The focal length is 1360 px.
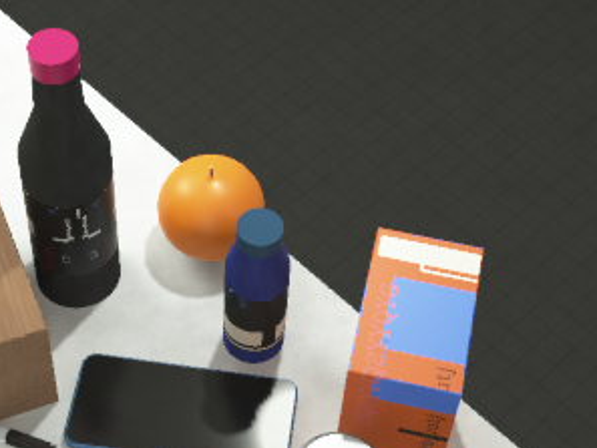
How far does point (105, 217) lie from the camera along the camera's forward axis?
90.3 centimetres

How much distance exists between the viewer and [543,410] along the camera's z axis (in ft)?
6.62

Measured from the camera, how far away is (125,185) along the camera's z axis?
3.387ft

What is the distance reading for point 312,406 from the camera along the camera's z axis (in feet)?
3.04

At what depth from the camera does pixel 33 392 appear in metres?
0.90

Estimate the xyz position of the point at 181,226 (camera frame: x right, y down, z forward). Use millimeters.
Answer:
(-81, 1, 948)

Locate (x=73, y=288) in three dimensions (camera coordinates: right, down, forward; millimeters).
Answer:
(-156, 44, 944)

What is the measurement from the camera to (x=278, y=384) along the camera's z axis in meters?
0.93

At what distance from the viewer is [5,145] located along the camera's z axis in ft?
3.44

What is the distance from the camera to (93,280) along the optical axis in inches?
37.11

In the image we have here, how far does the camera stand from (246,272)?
867 millimetres
